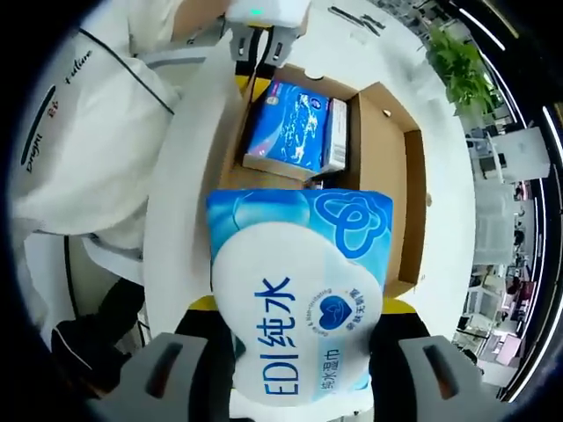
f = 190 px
Looking through the camera, point (171, 200) is about 8.7 inches away.
From the viewpoint of this photo, point (263, 100) is 8.7 inches away.
As far as I can tell, point (235, 259) is 2.6 inches from the camera.
Point (297, 257) has a depth from the camera of 2.6 inches.
Out of point (212, 77) and point (403, 306), the one further from the camera is point (212, 77).
The camera sees point (288, 108) at a depth of 8.8 inches.
